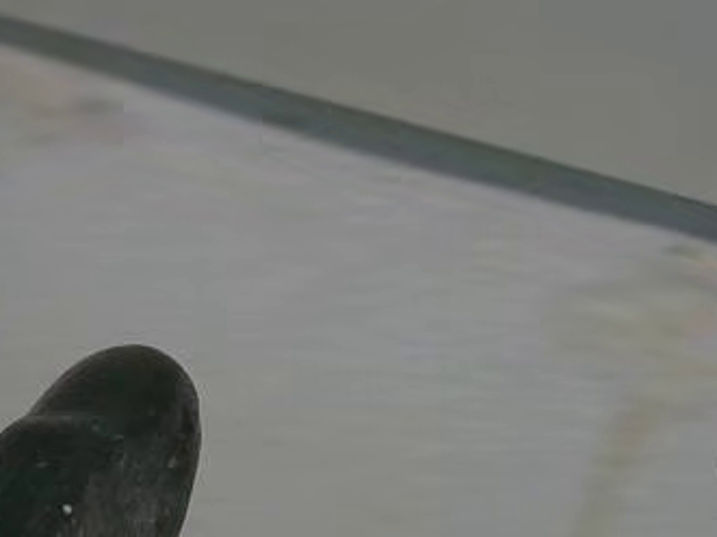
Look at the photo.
1. Where along the depth axis is pixel 44,27, counting from the camera?
A) 15.8 cm
B) 24.5 cm
C) 58.9 cm
D) 38.0 cm
B
2. Say which is nearer to the lens: pixel 549,122 or pixel 83,215.
A) pixel 549,122
B) pixel 83,215
A
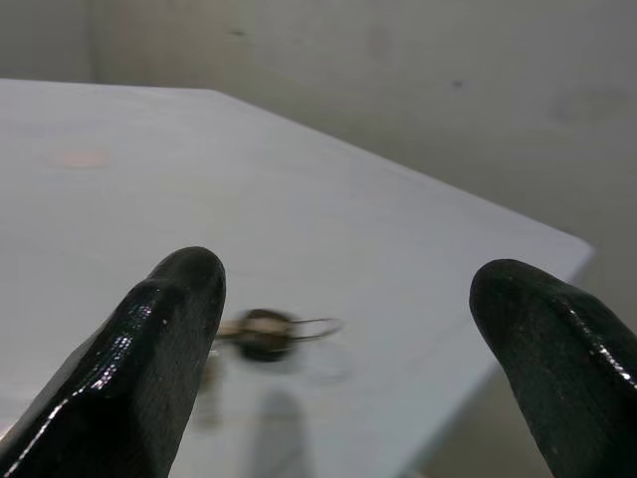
3. Where along the depth axis is pixel 210,62, counting from the camera?
A) 158.0 cm
B) 280.3 cm
C) 50.2 cm
D) 89.0 cm
D
4. Say which is nearer to the lens: pixel 377,124 or pixel 172,349.
A) pixel 172,349
B) pixel 377,124
A
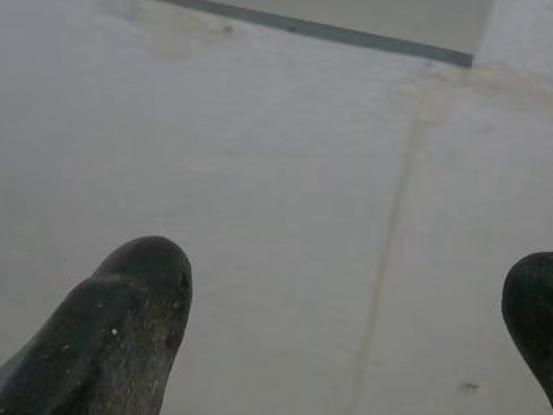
5. Where along the depth axis is pixel 210,185, counting from the camera?
A) 83.8 cm
B) 52.2 cm
B
6. Say which is nearer to the lens: pixel 14,85 or pixel 185,263.
A) pixel 185,263
B) pixel 14,85
A
